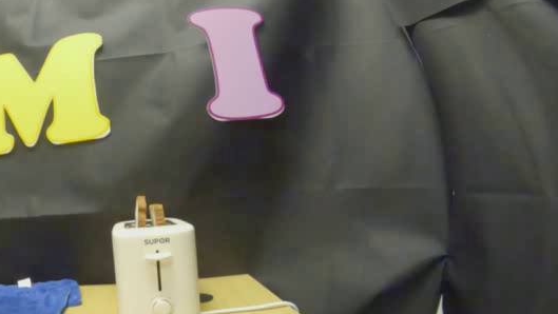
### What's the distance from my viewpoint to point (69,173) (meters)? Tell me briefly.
Around 0.658 m.

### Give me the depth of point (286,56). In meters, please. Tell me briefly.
Its depth is about 0.800 m.

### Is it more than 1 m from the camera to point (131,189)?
nope

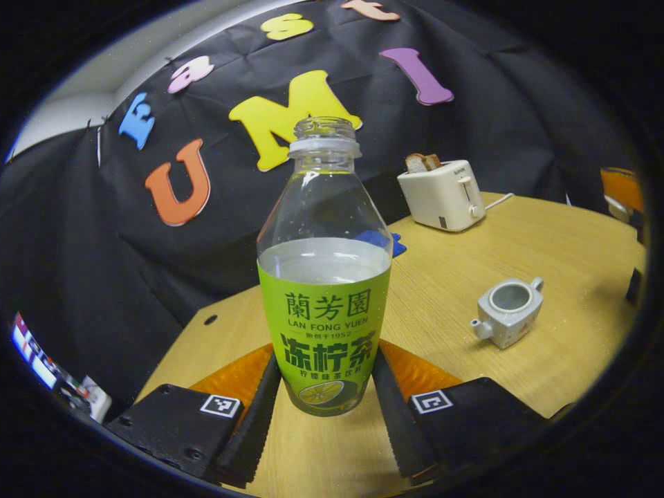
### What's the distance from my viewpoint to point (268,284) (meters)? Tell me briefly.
Around 0.081 m.

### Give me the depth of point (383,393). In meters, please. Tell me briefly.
Its depth is about 0.082 m.

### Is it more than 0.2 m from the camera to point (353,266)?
nope

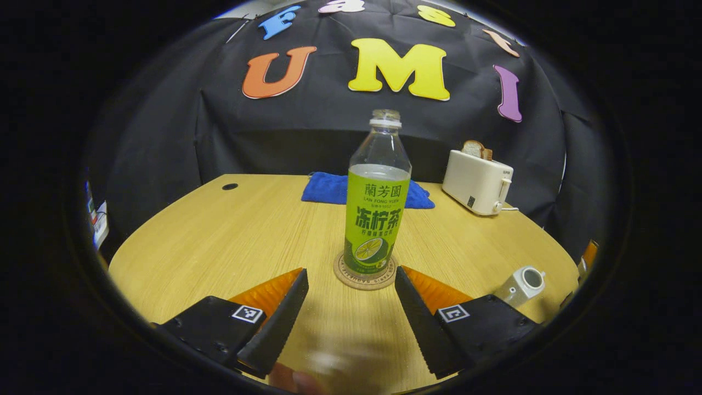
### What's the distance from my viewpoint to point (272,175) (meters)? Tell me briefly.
Around 0.541 m.

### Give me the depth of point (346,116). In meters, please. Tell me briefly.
Its depth is about 0.461 m.

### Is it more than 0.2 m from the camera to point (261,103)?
yep

